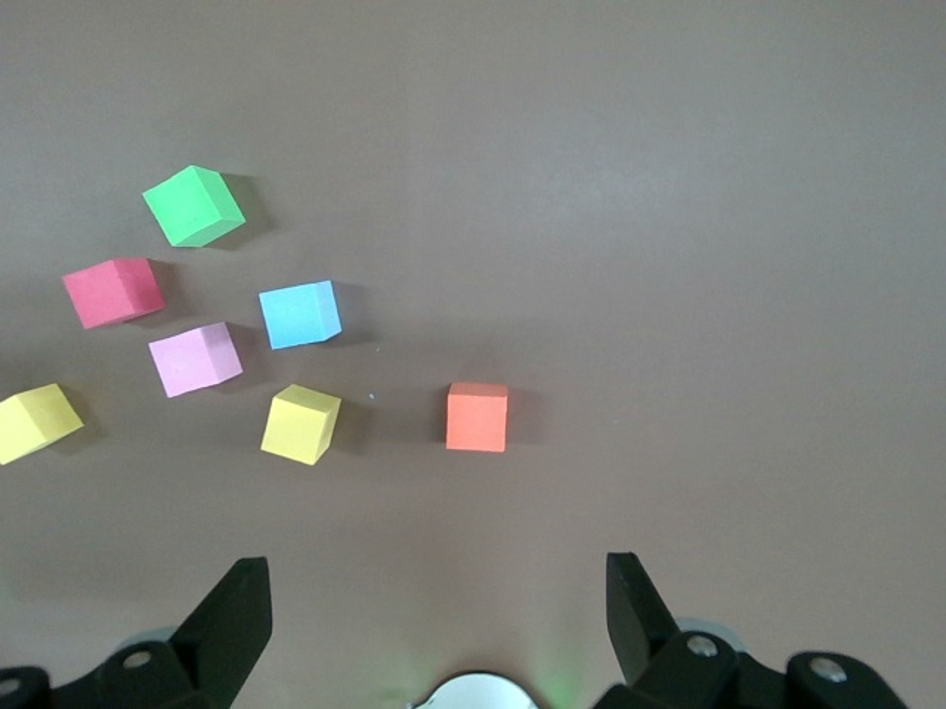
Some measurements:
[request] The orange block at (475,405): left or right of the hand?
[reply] right
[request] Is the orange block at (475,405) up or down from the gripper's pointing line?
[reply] down
